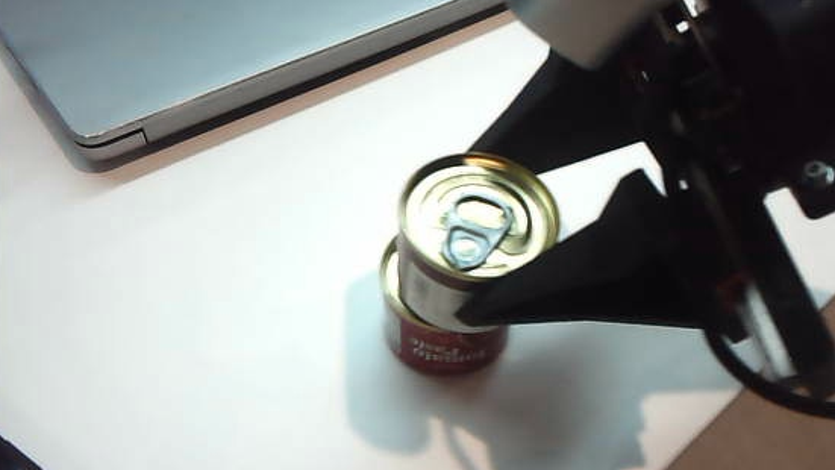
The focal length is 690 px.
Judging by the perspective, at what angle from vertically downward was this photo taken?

39 deg

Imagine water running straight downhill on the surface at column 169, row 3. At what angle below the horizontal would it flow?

0 deg

